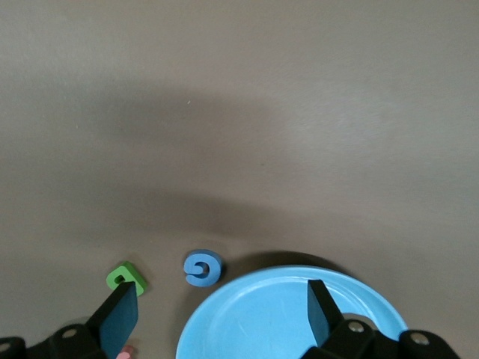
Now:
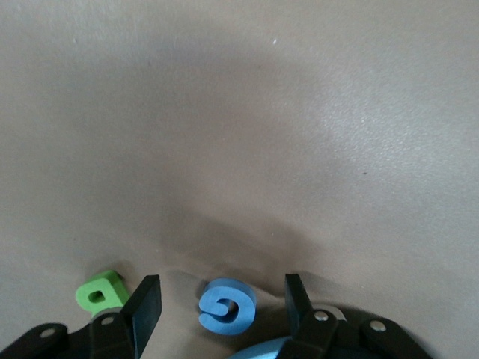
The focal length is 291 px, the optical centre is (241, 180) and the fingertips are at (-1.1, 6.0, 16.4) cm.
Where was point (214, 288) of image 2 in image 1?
[190, 256]
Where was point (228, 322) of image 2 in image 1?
[205, 277]
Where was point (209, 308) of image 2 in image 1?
[191, 270]
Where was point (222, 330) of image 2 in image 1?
[202, 284]
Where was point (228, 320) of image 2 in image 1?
[204, 276]
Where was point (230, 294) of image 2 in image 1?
[202, 258]
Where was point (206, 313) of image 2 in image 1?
[189, 274]
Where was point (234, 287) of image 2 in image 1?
[203, 253]
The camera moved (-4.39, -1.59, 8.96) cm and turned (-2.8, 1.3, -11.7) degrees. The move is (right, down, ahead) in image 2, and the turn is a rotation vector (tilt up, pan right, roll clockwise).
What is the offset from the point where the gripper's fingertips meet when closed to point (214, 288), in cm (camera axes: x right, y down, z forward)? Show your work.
In image 1: (190, 256)
Lens distortion: small
Corrected for the turn = (190, 256) rotated by (2.8, -1.3, 11.7) degrees = (171, 229)
Parallax in y = 229 - 288 = -59 px
Pixels from centre = 229 - 180 = 49 px
Depth = (focal length · move down - pixels from centre · move ahead) / parallax = (291 · (-1.59) - 49 · 8.96) / (-59) = (-462.69 - 439.04) / (-59) = -901.73 / (-59) = 15.3 cm
Right of the camera = (x - centre x) · depth / focal length = (214 - 241) · 15.3 / 291 = -1.4 cm
Down from the camera = (y - centre y) · depth / focal length = (288 - 180) · 15.3 / 291 = 5.7 cm
From the fingertips = (right, down, depth) - fingertips = (-1.4, 5.7, 15.3) - (-1.1, 6.0, 16.4) = (-0.3, -0.3, -1.1) cm
Is that point where the fingertips would close? yes
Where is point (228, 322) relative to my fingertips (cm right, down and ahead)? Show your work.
In image 1: (205, 277)
Lens distortion: small
Corrected for the turn = (205, 277) rotated by (2.8, -1.3, 11.7) degrees = (182, 252)
Parallax in y = 252 - 322 = -70 px
Pixels from centre = 252 - 180 = 72 px
Depth = (focal length · move down - pixels from centre · move ahead) / parallax = (291 · (-1.59) - 72 · 8.96) / (-70) = (-462.69 - 645.12) / (-70) = -1107.81 / (-70) = 15.8 cm
Right of the camera = (x - centre x) · depth / focal length = (228 - 241) · 15.8 / 291 = -0.7 cm
Down from the camera = (y - centre y) · depth / focal length = (322 - 180) · 15.8 / 291 = 7.7 cm
From the fingertips = (right, down, depth) - fingertips = (-0.7, 7.7, 15.8) - (-1.1, 6.0, 16.4) = (0.4, 1.7, -0.6) cm
Is that point where the fingertips would close? no
